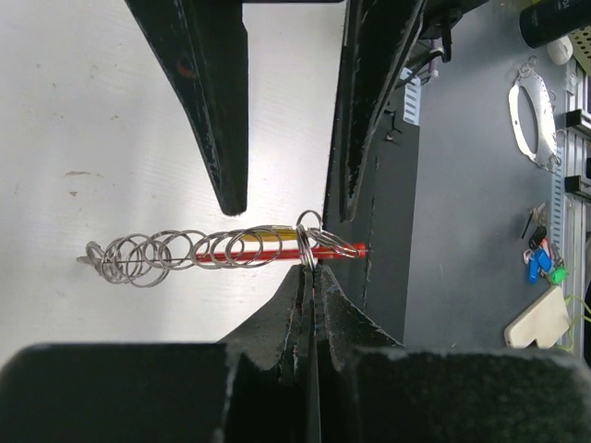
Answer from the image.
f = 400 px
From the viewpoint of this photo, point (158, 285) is 348 mm away.
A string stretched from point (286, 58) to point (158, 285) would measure 263 mm.
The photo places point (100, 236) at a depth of 330 mm.
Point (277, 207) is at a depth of 407 mm.
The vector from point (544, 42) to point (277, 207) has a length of 583 mm.
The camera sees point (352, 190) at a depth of 127 mm.
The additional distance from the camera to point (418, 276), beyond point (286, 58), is 75 mm.
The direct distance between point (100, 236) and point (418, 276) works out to 362 mm.
